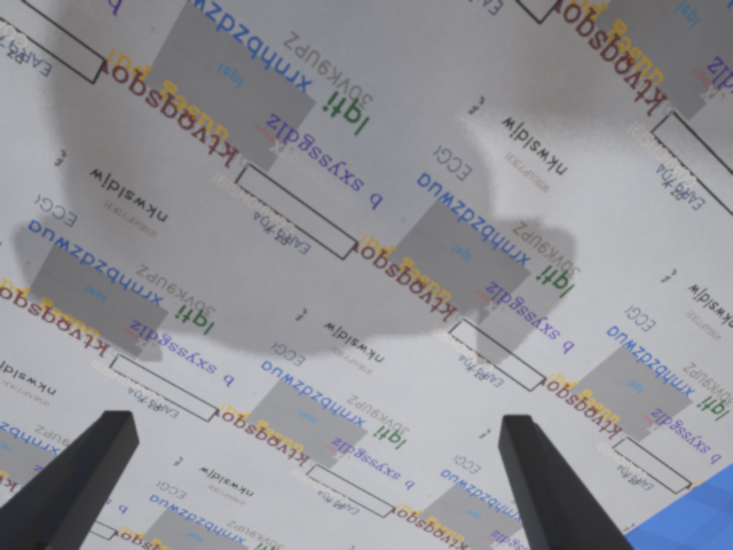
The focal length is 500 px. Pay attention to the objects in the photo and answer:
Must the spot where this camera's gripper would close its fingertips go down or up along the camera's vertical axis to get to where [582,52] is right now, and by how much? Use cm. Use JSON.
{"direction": "up", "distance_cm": 7.5}

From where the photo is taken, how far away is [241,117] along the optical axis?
100 millimetres

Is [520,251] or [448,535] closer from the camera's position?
[520,251]

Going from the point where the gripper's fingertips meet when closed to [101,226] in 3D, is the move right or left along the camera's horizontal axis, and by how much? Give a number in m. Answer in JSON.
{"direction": "left", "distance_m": 0.048}

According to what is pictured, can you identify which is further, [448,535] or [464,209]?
[448,535]

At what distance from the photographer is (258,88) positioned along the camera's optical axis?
0.097 metres

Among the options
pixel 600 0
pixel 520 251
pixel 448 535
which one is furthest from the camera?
pixel 448 535

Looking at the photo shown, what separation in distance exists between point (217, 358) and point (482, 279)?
0.223 feet

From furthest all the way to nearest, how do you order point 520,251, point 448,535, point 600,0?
point 448,535 > point 520,251 > point 600,0

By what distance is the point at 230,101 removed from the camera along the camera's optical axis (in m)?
0.098

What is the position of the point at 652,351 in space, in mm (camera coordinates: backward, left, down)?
(-124, -71, 19)

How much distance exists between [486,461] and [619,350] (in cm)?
4.7

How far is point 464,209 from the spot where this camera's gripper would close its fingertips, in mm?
57

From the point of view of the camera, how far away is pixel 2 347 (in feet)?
0.406

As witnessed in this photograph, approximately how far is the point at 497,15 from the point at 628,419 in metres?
0.106

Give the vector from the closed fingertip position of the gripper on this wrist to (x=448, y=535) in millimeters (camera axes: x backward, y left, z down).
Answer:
(-47, -36, 47)

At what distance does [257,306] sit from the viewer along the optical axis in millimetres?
119

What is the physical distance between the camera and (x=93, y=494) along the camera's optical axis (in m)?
0.090

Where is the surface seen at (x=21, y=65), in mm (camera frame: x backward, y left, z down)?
(-96, 66, -40)

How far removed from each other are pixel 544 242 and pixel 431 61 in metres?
0.046

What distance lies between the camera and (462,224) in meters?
0.109

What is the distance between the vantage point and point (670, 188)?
10.6 cm

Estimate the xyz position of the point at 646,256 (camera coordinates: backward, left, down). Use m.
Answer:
(-0.113, -0.063, -0.004)

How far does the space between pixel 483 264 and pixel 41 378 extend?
4.51 inches

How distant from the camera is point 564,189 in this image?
0.106 meters

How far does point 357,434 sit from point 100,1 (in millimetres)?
113
